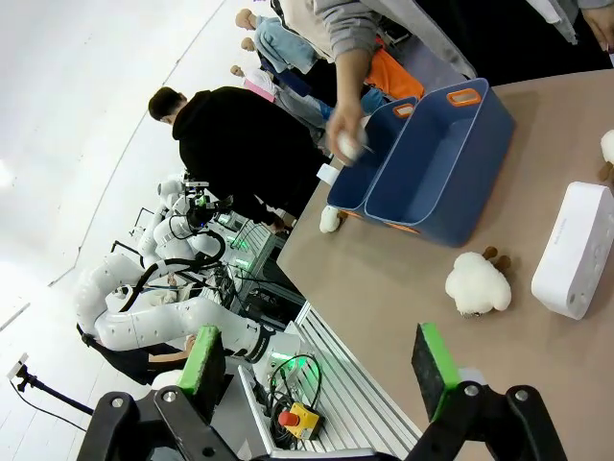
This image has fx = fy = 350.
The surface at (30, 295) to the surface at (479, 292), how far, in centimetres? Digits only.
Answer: 511.0
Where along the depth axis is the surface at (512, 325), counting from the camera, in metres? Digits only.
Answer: 0.358
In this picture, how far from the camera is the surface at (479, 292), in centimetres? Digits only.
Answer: 39.2
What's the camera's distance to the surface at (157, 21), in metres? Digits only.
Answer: 3.541
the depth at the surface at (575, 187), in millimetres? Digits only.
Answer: 281
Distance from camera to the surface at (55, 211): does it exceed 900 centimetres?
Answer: Nope
